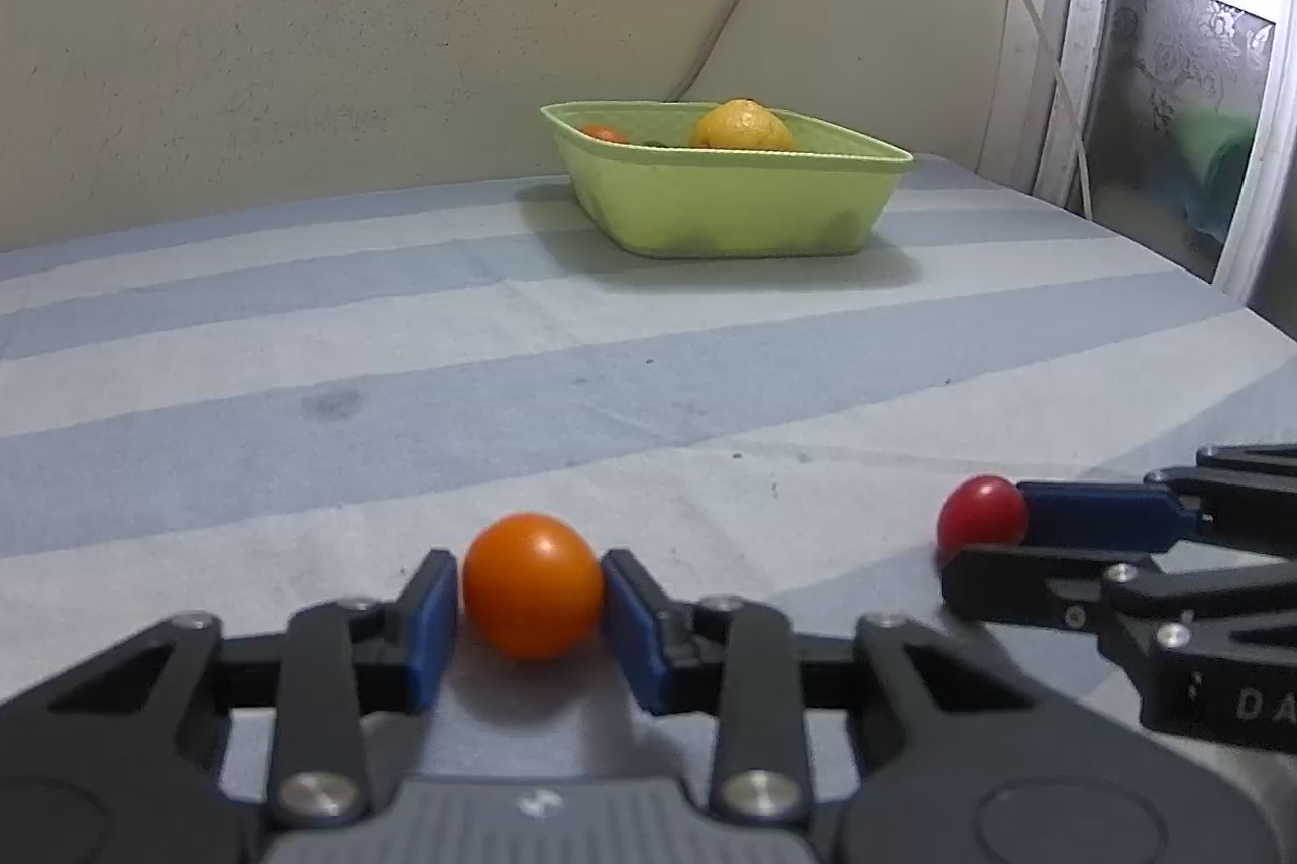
Quick one: is the small orange fruit at (x=530, y=577) closer to the lens than the light green basket at (x=664, y=195), or farther?
closer

Which vertical direction in the frame gets the small orange fruit at (x=530, y=577) over to the light green basket at (x=664, y=195)?
up

Does the small orange fruit at (x=530, y=577) measure more than 0.01 m in width?
Yes

